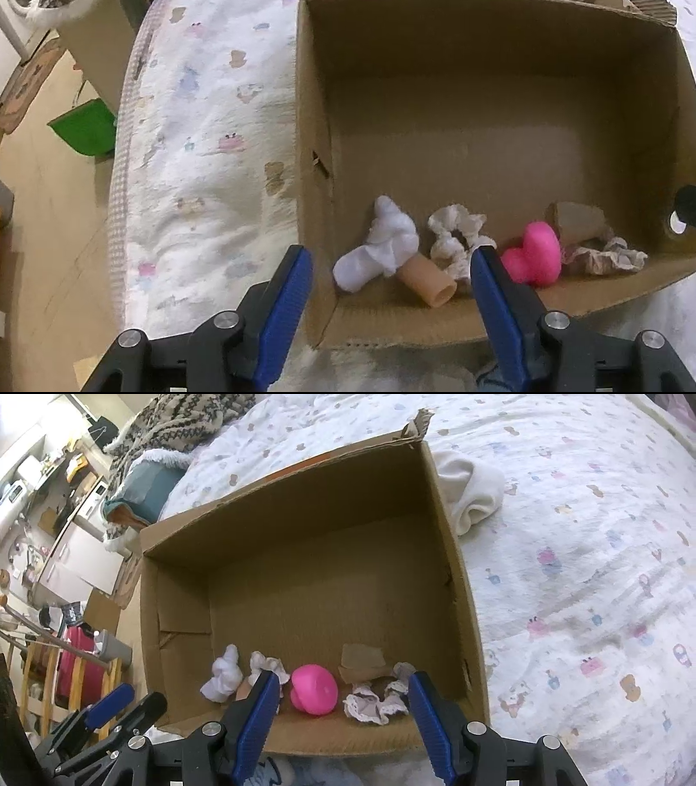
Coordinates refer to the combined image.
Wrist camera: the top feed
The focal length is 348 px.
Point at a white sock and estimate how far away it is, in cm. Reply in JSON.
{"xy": [382, 251], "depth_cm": 21.6}
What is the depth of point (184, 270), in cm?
22.1
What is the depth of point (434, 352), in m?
0.21
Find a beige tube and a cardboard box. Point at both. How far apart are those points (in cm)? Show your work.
Beige tube: pixel (429, 284), depth ~ 20.9 cm
Cardboard box: pixel (509, 3), depth ~ 18.8 cm
Gap in the image plane ~ 18.1 cm
Depth gap = 20.9 - 18.8 = 2.1 cm
Total distance = sqrt(gap in the image plane**2 + depth gap**2) = sqrt(18.1**2 + 2.1**2) = 18.2 cm
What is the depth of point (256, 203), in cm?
26.6
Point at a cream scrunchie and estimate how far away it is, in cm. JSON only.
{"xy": [455, 236], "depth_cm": 23.9}
